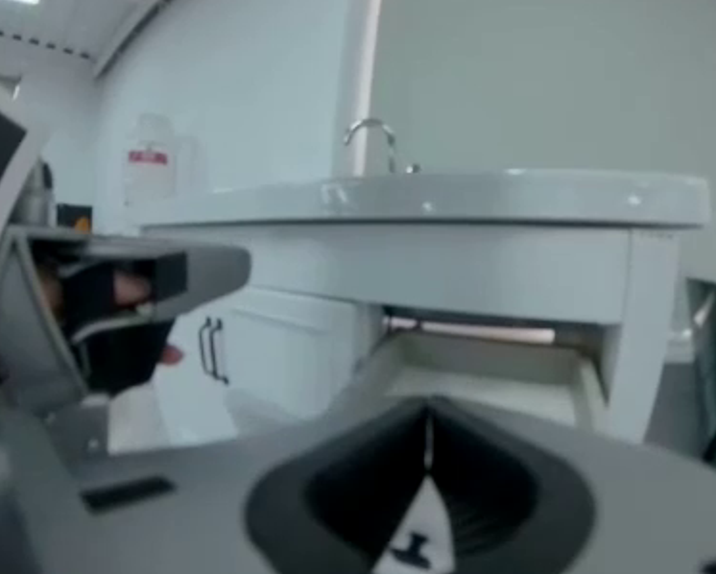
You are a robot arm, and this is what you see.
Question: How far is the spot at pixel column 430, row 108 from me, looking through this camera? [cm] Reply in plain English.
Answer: It's 87.0 cm away.

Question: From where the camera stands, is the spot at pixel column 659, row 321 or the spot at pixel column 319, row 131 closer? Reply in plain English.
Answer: The spot at pixel column 659, row 321 sits closer.

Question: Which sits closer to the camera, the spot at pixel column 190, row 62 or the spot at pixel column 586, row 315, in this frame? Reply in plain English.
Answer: Closer: the spot at pixel column 586, row 315

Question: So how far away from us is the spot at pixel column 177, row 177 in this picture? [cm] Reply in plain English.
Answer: About 146.8 cm.

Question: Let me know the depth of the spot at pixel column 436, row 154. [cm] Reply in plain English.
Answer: Its depth is about 88.7 cm.

